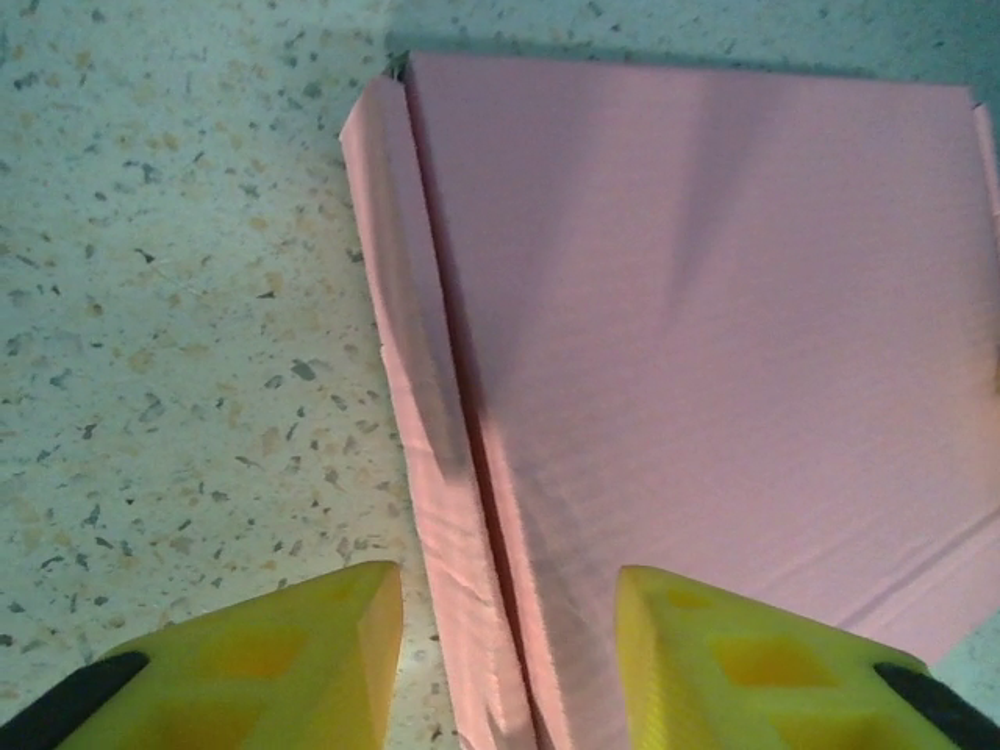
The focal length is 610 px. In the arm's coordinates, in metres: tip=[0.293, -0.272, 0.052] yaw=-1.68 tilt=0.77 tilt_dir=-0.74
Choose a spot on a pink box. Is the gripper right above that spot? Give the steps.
Pink box: at (689, 303)
Where the gripper would land: (450, 572)
Error right in the picture: about 0.055 m
Error up in the picture: about 0.055 m
Picture right, in the arm's axes = (cos(yaw), sin(yaw)) = (cos(-1.68), sin(-1.68)) = (-0.109, -0.994)
Picture up, in the arm's axes = (-sin(yaw), cos(yaw)) = (0.994, -0.109)
Move = error right * picture right + error up * picture up = 0.055 * (-0.109, -0.994) + 0.055 * (0.994, -0.109) = (0.049, -0.061) m
New position = tip + move = (0.293, -0.272) + (0.049, -0.061) = (0.342, -0.333) m
Length of the move = sqrt(0.049^2 + (-0.061)^2) = 0.078 m
Lined up (within 0.02 m)? 0.078 >= 0.02, so no
